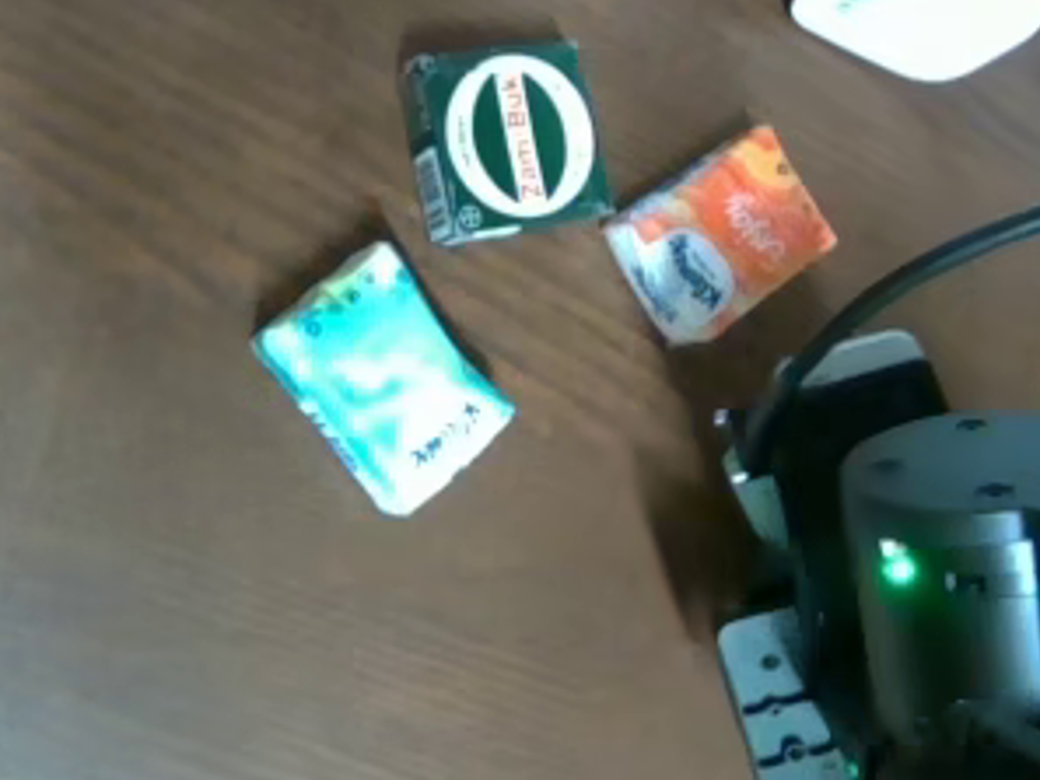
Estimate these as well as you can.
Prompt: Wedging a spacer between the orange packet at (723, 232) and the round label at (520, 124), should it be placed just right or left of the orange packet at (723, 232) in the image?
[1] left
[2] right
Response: [1] left

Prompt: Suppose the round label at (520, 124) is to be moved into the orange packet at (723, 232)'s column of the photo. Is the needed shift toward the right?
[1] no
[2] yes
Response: [2] yes

